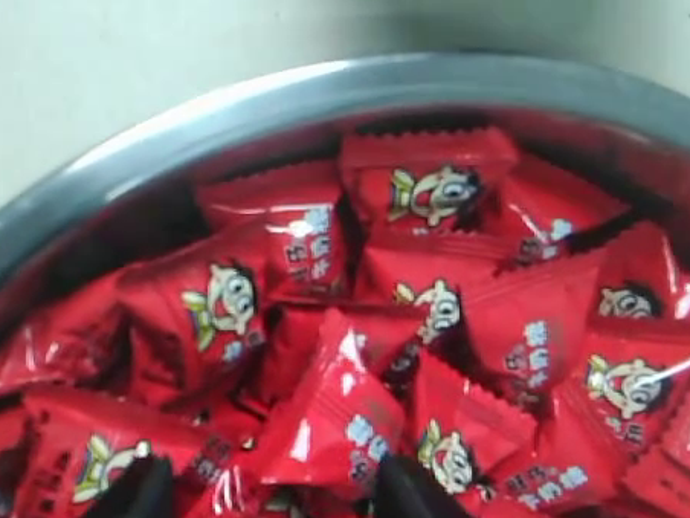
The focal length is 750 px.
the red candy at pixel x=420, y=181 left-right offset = 25 millimeters right
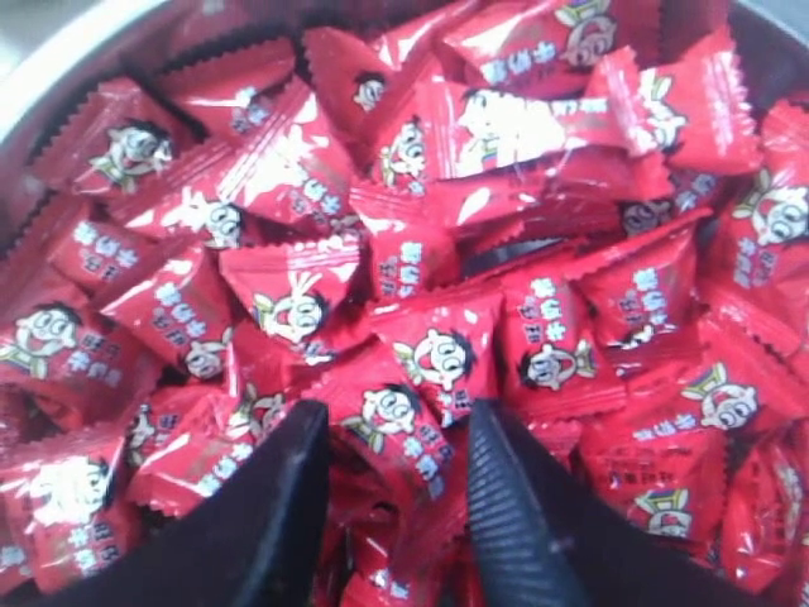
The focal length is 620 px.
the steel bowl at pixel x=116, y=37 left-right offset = 55 millimeters left
